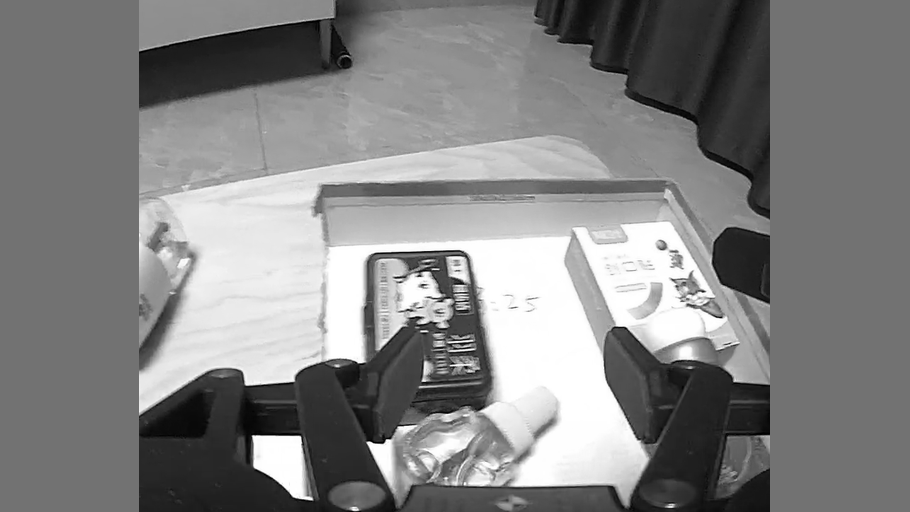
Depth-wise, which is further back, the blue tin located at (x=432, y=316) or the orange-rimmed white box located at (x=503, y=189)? orange-rimmed white box
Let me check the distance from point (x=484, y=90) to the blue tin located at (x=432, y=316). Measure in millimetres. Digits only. 1137
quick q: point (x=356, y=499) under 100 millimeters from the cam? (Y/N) Y
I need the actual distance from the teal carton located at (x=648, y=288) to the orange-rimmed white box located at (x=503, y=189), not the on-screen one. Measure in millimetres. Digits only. 106
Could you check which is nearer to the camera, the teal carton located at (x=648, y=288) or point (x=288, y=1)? teal carton located at (x=648, y=288)
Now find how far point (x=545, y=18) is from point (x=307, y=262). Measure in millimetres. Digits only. 1551
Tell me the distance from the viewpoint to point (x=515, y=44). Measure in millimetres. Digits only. 1526
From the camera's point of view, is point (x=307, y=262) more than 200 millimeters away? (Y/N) Y
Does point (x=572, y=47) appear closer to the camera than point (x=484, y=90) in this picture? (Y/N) N
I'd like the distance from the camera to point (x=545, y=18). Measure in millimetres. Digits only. 1607
